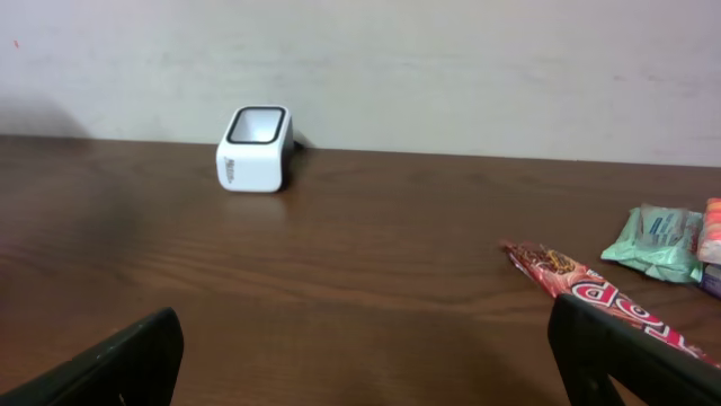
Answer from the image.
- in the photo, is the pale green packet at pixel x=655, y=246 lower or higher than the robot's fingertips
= higher
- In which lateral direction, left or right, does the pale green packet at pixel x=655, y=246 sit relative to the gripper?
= right
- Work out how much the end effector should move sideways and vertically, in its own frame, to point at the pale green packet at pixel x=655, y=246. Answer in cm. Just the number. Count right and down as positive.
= (28.1, 11.0)
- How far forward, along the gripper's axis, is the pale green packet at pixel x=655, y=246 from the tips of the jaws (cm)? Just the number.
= 22.5
